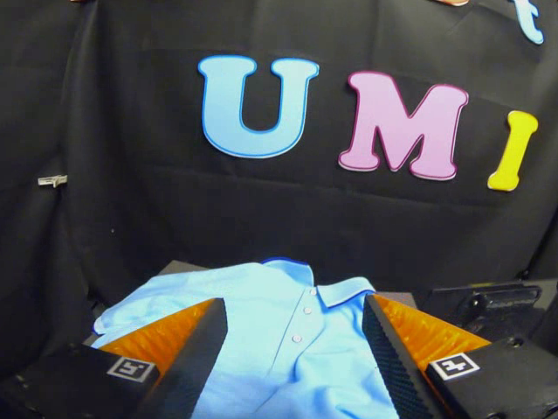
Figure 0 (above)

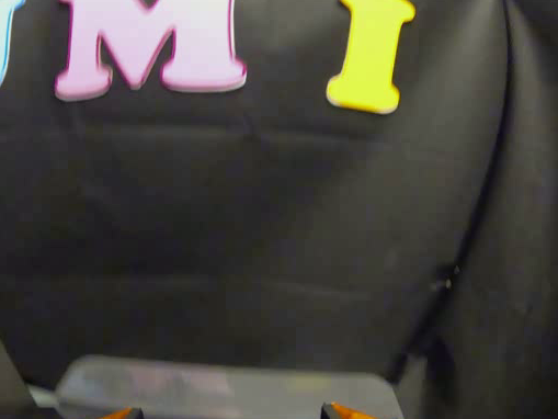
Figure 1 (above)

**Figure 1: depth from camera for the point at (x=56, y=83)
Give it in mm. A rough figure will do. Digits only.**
425

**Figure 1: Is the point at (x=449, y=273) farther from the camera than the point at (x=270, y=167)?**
yes

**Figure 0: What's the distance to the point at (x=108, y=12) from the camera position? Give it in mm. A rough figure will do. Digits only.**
576

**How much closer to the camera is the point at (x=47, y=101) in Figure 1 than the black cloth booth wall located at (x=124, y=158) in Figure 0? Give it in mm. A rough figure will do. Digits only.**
362

